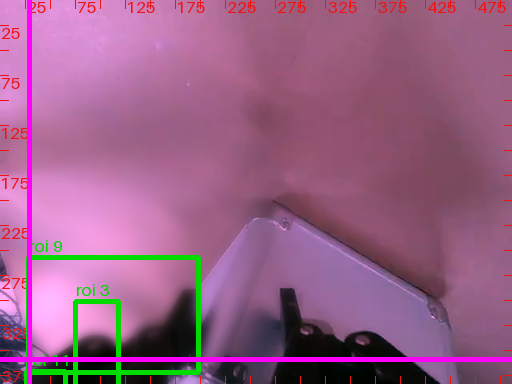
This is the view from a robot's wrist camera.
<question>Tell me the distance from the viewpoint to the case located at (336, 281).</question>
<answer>18.7 cm</answer>
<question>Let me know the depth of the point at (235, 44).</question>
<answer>16.2 cm</answer>
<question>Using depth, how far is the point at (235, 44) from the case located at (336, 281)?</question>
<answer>14.7 cm</answer>
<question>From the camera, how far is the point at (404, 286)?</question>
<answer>21.2 cm</answer>
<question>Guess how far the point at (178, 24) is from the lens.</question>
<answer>16.5 cm</answer>
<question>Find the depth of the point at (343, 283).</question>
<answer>18.9 cm</answer>
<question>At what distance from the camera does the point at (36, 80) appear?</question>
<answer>22.1 cm</answer>
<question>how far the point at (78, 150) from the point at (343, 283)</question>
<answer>22.9 cm</answer>
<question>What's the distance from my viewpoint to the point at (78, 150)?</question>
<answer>25.3 cm</answer>
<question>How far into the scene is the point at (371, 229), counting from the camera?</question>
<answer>20.9 cm</answer>
